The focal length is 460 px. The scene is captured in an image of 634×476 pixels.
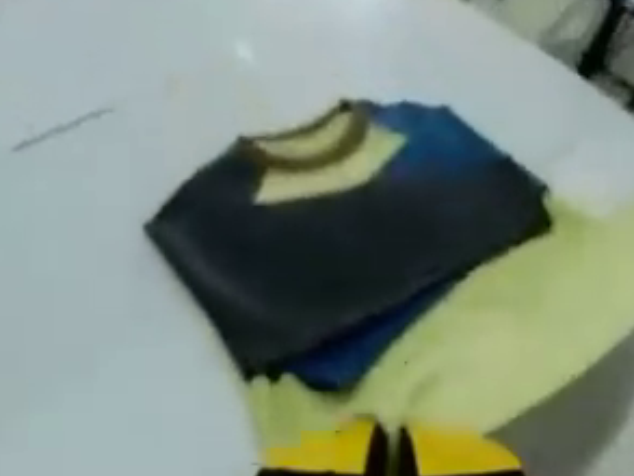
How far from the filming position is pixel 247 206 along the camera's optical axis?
0.359 meters

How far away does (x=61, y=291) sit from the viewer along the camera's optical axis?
301 millimetres

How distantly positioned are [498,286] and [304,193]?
6.69 inches

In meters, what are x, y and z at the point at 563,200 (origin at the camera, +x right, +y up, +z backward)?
(0.238, 0.037, -0.401)

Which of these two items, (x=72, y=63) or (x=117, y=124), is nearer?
(x=117, y=124)

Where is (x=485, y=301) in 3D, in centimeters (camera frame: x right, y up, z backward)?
(12.1, -4.7, -31.6)

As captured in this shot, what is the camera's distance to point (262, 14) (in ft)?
1.949

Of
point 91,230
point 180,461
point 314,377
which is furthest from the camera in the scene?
point 91,230

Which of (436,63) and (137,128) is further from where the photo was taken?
(436,63)

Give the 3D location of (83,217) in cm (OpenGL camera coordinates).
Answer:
(-19.3, 1.6, -34.3)

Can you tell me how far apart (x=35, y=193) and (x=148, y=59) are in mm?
227

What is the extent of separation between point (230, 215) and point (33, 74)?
36.7 cm

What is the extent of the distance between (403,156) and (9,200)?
0.366m

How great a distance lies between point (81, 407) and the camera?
0.822 feet

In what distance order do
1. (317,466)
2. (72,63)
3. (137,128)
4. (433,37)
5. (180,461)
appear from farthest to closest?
1. (433,37)
2. (72,63)
3. (137,128)
4. (180,461)
5. (317,466)

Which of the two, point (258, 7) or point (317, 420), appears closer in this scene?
point (317, 420)

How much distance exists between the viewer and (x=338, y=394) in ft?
0.890

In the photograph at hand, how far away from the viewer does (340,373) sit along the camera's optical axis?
276 millimetres

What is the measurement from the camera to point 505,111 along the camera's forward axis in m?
0.493

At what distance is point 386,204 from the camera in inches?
14.58

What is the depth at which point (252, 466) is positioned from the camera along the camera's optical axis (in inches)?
9.49

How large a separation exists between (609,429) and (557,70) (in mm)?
539

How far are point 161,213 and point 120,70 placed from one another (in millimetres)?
243
